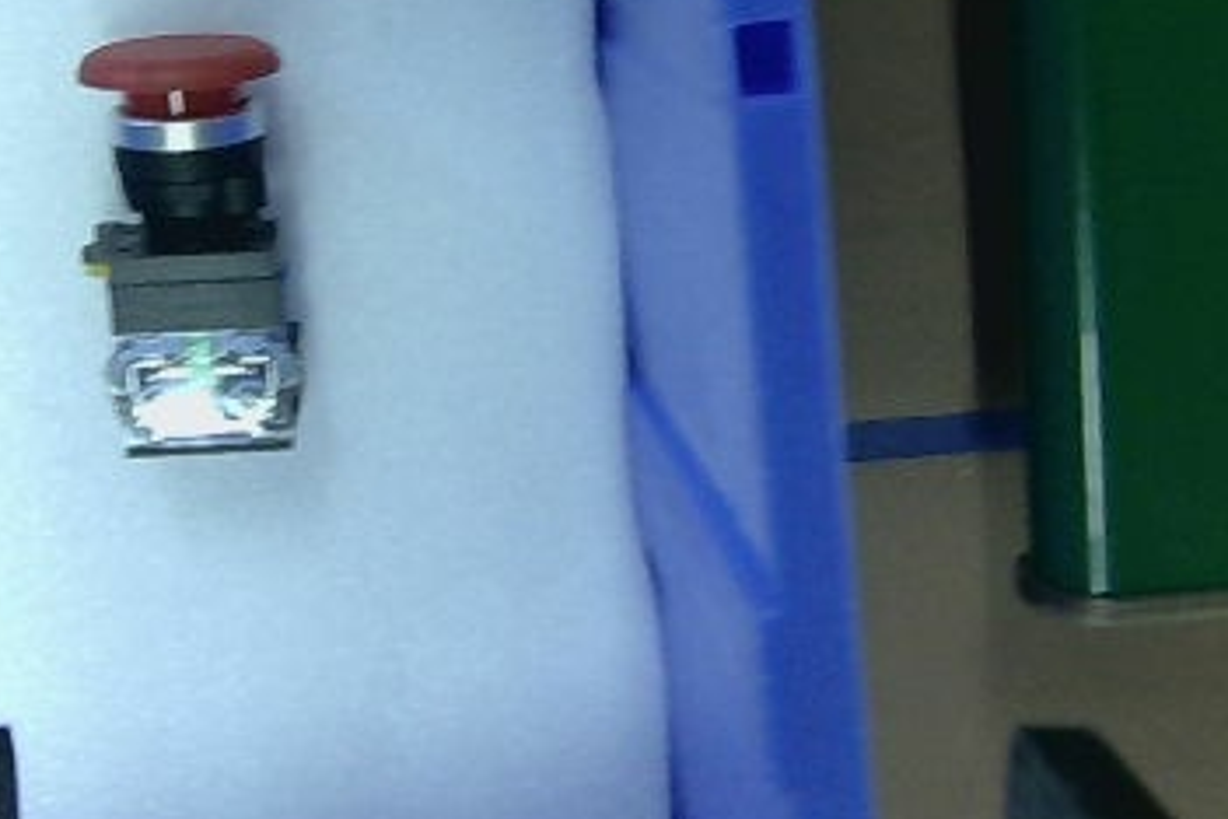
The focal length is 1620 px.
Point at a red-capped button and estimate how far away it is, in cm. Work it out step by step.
Location: (194, 75)
Edges: (78, 77), (267, 77)
Span in pixels = 267 - 78 = 189 px
Real span ~ 3.5 cm
Depth = focal length * real span / span in pixels = 1620 * 3.5 / 189 = 30.0 cm
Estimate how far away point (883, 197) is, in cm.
36.2
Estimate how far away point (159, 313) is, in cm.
30.3
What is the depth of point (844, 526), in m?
0.23
